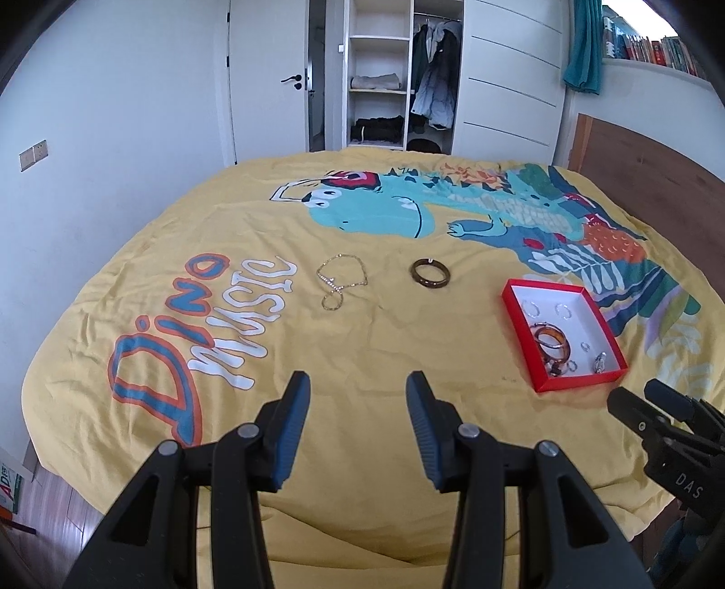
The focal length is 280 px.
Question: Work out how far the spot at [410, 177] is from the spot at [152, 130]. Report lengths in cm. Number only.
Answer: 167.2

Question: Depth ordering question: the spot at [564, 121] in front of the spot at [303, 348] relative to the camera? (Y/N)
Answer: N

Question: please estimate depth for the spot at [339, 527]
Report lengths in cm. Number only.
Answer: 20.2

Question: How far into the scene is the spot at [410, 177], counting from the camera? Report lengths in cm. Number only.
Answer: 87.9

Question: In this picture, how far from the camera is the spot at [143, 205]? Report lengths in cm. Number only.
Answer: 127.8

Question: Report the depth value at the spot at [500, 190]. Report lengths in cm. Number only.
Answer: 88.0

